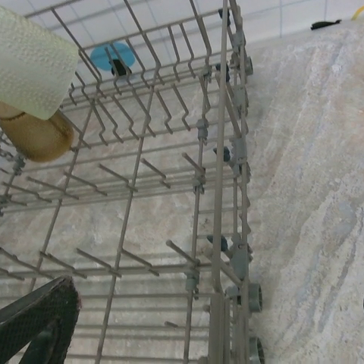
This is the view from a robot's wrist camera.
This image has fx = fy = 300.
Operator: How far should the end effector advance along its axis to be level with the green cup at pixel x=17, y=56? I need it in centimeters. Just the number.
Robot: 18.3
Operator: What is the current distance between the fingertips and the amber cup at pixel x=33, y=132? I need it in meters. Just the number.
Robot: 0.359
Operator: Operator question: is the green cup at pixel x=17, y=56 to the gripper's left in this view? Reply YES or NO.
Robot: YES
